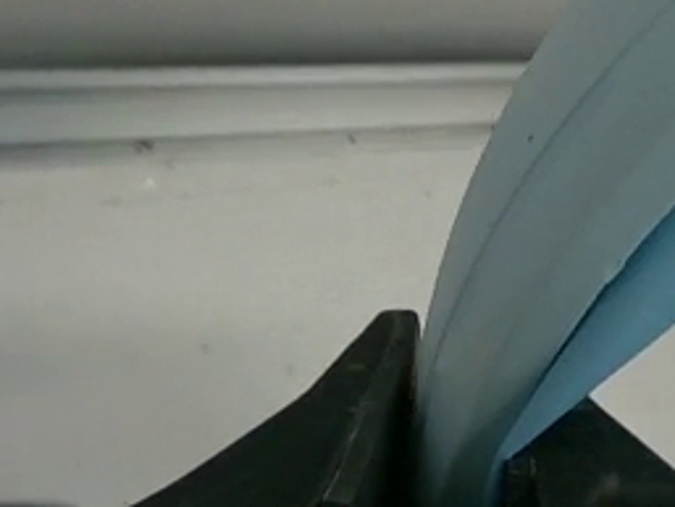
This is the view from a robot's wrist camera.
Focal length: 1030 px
- What's the length of the vector from pixel (408, 145) to pixel (345, 17)?
[A] 35.3cm
[B] 8.1cm
[C] 16.9cm
[D] 73.6cm
- B
- distance pixel (489, 40) and pixel (432, 250)
[A] 7.1cm
[B] 15.3cm
[C] 22.5cm
[D] 10.4cm
- B
- How much distance separates the camera from pixel (93, 211)?
[A] 24.7cm
[B] 52.5cm
- B
